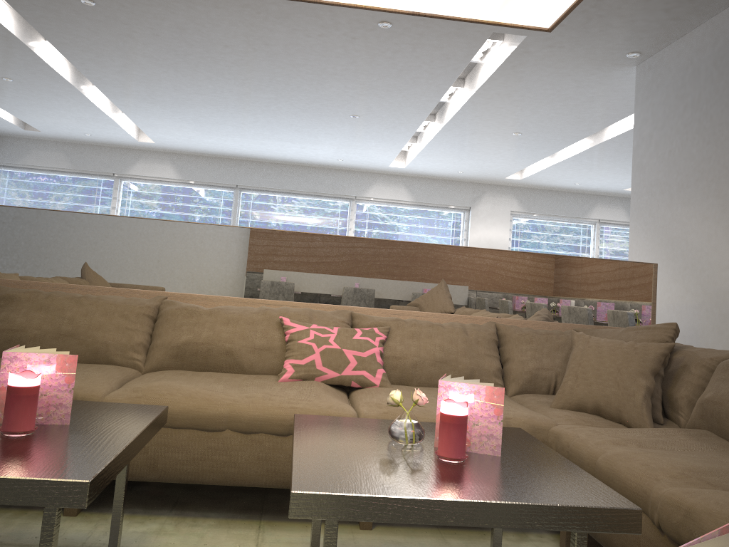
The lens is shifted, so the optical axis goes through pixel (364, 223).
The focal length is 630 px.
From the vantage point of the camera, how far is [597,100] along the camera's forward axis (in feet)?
17.5

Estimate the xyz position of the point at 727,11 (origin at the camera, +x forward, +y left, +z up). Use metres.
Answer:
(3.54, -2.04, 1.20)

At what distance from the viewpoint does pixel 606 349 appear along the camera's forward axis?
2.30m

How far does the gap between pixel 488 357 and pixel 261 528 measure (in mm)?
1124

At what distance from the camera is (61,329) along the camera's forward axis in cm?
242

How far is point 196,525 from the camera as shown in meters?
1.96

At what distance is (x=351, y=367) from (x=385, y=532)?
0.60 metres

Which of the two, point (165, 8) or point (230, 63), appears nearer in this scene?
point (165, 8)

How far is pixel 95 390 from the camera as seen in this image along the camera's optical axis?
1.97 metres

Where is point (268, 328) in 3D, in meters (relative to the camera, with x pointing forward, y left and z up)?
(2.53, 0.38, -0.42)

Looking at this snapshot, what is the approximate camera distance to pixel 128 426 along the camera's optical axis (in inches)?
58.1

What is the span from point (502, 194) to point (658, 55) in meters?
5.55

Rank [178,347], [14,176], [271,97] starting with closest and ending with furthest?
1. [178,347]
2. [271,97]
3. [14,176]

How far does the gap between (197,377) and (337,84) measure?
3612mm

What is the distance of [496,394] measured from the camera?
1496 mm

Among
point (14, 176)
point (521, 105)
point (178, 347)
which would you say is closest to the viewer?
point (178, 347)

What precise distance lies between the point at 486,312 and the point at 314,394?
1.09 meters

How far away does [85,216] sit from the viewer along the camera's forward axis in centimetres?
281

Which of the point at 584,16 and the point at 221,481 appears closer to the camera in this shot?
the point at 221,481

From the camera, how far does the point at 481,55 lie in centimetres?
502

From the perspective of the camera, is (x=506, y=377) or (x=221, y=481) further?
(x=506, y=377)

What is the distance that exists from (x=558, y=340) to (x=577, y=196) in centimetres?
763

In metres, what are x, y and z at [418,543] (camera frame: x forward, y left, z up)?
(1.97, -0.17, -1.00)
